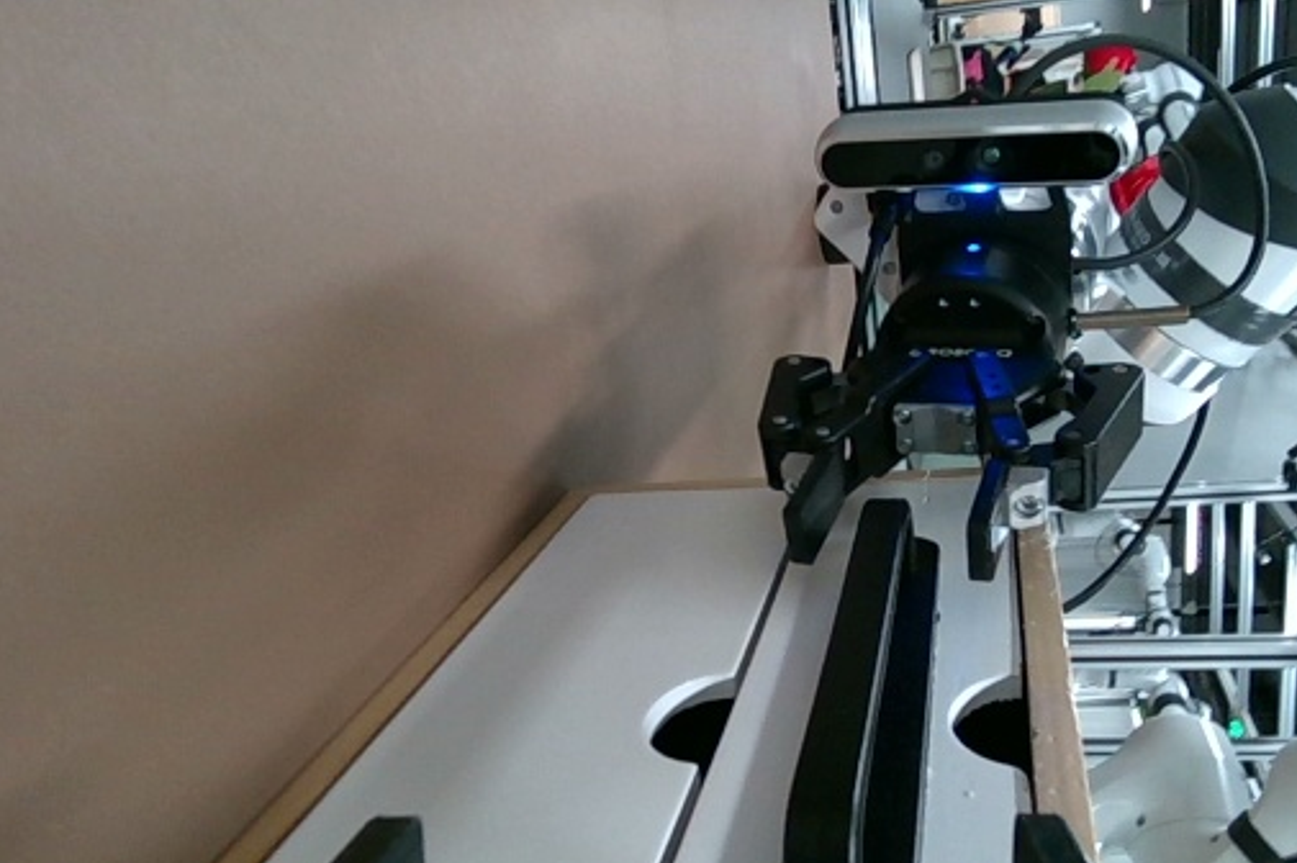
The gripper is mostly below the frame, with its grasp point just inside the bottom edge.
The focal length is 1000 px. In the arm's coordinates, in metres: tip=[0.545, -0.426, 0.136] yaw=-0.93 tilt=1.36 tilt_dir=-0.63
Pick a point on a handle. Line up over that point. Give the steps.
Handle: pixel (843, 823)
Going straight down, the gripper lands at: (41, 821)
Error right in the picture ≈ 0.037 m
Error up in the picture ≈ -0.003 m
Picture right, in the arm's axes = (cos(yaw), sin(yaw)) = (cos(-0.93), sin(-0.93)) = (0.598, -0.802)
Picture up, in the arm's axes = (-sin(yaw), cos(yaw)) = (0.802, 0.598)
Move = error right · picture right + error up · picture up = 0.037 · (0.598, -0.802) + (-0.003) · (0.802, 0.598) = (0.020, -0.031) m
Target = tip + move = (0.545, -0.426) + (0.020, -0.031) = (0.565, -0.457) m
Length of the move = √(0.020² + (-0.031)²) = 0.037 m
Lined up before the move (within 0.02 m)? 0.037 ≥ 0.02, so no
